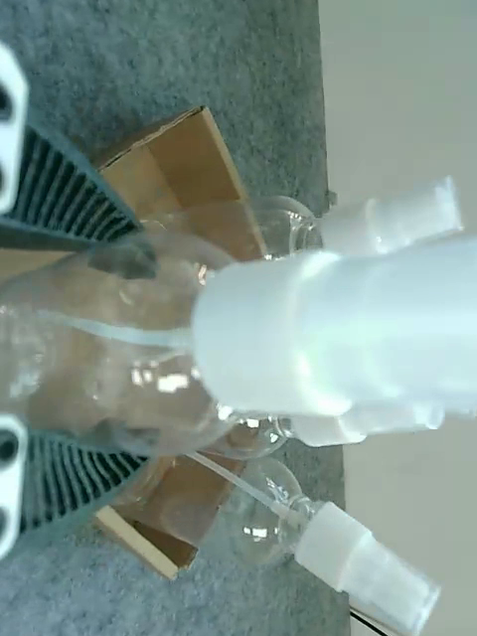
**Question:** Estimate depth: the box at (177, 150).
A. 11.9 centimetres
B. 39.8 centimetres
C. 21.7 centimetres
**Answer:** C

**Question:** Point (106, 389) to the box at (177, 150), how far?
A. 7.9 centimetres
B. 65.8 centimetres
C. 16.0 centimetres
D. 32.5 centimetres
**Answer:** C

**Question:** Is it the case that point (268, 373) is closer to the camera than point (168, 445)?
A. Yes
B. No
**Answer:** A

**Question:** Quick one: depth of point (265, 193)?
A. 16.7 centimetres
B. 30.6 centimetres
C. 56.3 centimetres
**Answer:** B

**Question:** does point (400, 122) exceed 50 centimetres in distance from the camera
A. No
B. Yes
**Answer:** A

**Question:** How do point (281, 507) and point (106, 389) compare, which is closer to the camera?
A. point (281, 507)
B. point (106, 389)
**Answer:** B

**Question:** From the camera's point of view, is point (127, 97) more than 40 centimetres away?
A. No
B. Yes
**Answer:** A

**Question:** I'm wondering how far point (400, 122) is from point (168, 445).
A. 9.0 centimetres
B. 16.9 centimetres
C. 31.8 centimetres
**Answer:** C

